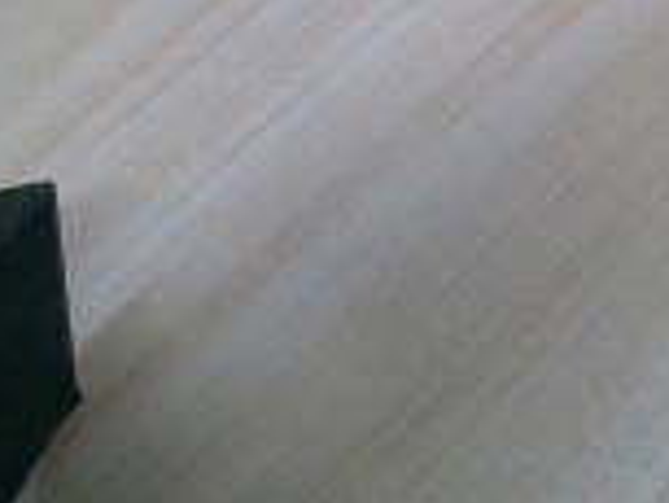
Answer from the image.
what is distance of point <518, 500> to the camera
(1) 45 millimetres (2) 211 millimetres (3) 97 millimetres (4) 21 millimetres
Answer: 3
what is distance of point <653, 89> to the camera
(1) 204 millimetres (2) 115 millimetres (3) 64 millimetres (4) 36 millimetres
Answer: 2
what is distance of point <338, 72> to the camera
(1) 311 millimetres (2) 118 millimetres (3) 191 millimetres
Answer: 2
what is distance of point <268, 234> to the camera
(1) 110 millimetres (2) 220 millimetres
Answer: 1
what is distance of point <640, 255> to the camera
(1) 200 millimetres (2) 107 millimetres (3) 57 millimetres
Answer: 2
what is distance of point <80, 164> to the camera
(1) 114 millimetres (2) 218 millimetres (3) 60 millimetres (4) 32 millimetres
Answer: 1
